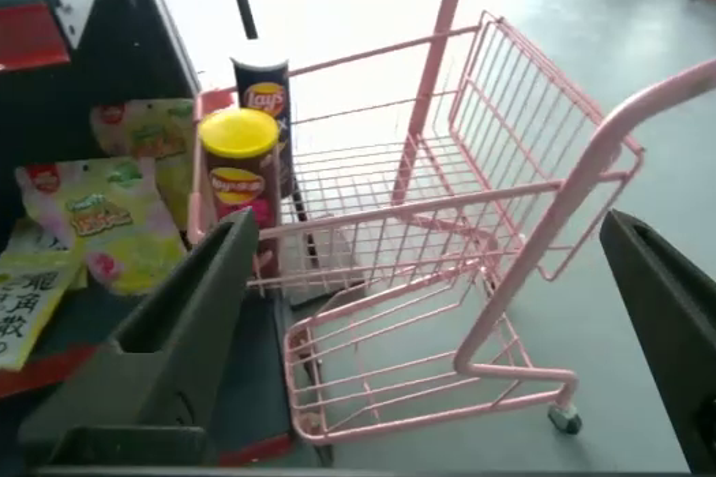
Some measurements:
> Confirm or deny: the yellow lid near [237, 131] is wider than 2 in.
Yes.
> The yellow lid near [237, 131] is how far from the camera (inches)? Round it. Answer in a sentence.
The yellow lid near [237, 131] is at a depth of 16 in.
